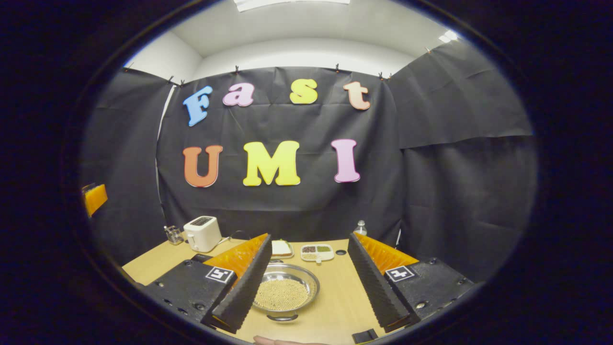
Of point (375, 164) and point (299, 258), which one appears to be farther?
point (375, 164)

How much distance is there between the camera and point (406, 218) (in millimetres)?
906

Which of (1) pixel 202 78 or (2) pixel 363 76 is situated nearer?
(1) pixel 202 78

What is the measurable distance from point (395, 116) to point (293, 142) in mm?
850

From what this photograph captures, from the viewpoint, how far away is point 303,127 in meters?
0.999

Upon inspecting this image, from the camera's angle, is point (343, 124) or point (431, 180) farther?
point (343, 124)

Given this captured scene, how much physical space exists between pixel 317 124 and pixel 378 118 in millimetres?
485

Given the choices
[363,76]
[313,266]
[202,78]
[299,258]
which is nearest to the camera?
[313,266]

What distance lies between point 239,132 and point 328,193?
2.459 feet

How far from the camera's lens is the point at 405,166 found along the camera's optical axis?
0.963 m

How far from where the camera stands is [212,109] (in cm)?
86.5

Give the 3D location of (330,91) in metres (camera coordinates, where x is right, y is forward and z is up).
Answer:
(0.180, 1.014, 0.736)

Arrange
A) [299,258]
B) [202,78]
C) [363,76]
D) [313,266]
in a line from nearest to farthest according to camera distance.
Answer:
1. [313,266]
2. [299,258]
3. [202,78]
4. [363,76]

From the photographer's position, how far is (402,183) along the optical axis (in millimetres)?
976

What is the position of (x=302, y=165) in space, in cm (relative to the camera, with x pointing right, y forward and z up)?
(-3.1, 97.9, 7.6)

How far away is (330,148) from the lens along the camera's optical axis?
0.997 m

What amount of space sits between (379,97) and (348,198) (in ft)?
3.137

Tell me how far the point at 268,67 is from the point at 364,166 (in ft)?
3.792

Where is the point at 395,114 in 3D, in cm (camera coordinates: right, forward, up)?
(71.0, 100.5, 56.6)

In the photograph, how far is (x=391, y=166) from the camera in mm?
994

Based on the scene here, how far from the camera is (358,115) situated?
102.7cm

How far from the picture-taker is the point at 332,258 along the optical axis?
0.628 meters

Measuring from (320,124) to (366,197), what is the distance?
649 mm
